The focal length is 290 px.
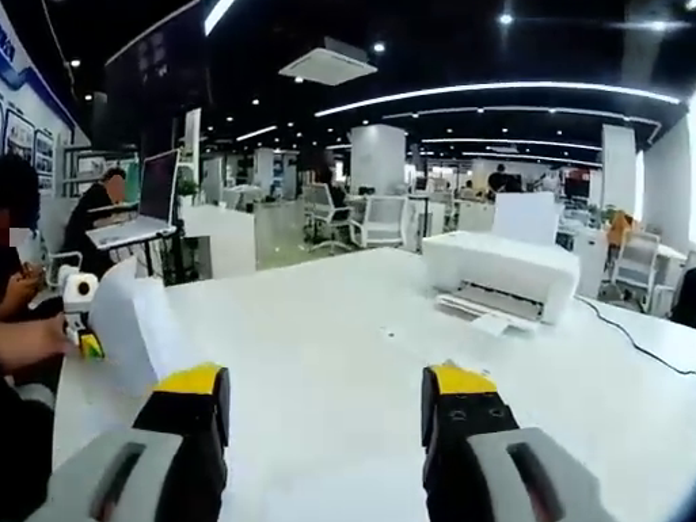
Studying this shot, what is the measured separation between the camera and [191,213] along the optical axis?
245.3 centimetres

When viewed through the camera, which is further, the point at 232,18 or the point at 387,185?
the point at 387,185

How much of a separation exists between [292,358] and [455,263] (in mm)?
476

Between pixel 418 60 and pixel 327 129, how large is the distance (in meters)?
2.887

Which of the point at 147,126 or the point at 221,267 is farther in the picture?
the point at 221,267

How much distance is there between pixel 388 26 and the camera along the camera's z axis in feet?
7.463

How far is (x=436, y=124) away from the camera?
518.4cm

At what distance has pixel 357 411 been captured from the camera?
0.343m

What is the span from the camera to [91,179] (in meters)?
3.231

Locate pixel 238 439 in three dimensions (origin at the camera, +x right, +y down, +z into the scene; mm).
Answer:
(-123, 215, 270)

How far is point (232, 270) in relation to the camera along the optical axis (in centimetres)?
220.1

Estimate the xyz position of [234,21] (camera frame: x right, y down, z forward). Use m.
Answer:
(-1.133, -2.485, 1.996)

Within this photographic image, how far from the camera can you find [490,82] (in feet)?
10.212

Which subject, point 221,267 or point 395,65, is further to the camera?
point 395,65

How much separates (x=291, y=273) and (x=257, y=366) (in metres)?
0.483

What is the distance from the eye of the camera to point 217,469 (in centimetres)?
6.4

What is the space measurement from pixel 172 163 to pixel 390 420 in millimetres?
867
